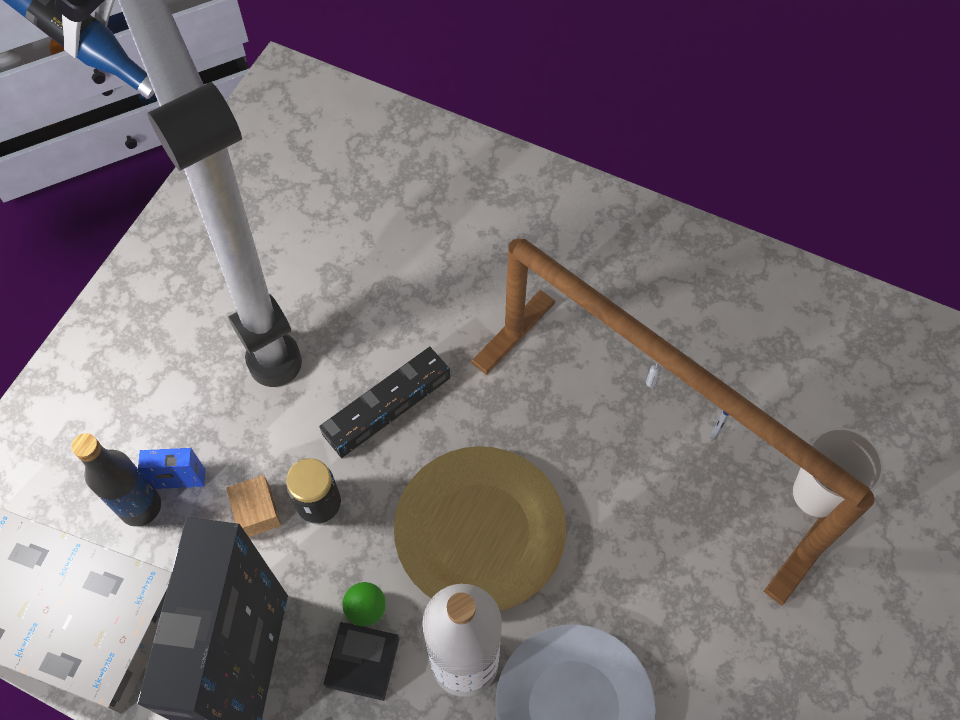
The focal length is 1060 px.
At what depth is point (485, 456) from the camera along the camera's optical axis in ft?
4.89

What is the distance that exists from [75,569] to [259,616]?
11.26 inches

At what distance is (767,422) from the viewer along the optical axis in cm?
125.7

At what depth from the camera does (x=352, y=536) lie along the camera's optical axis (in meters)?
1.46

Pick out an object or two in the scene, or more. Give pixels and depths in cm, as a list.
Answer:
- bottle [463, 638]: 113.2 cm
- box [361, 661]: 135.6 cm

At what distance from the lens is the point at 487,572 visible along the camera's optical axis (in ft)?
4.70

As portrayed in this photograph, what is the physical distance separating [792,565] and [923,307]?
0.48 m

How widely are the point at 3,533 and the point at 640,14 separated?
222.6cm

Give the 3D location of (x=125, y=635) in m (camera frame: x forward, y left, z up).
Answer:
(1.345, 0.449, -0.349)

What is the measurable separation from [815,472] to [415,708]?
1.909 feet

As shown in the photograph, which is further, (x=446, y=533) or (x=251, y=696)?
(x=446, y=533)

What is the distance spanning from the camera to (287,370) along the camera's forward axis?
153.2cm

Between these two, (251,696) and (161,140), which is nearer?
(161,140)

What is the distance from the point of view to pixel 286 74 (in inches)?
71.53

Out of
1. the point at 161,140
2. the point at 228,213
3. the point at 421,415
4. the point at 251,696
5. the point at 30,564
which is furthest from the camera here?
the point at 421,415

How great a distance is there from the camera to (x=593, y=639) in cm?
138.0

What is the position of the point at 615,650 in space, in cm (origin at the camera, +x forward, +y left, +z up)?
(137.4, -17.5, -37.6)

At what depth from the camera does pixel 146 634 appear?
135.1 centimetres
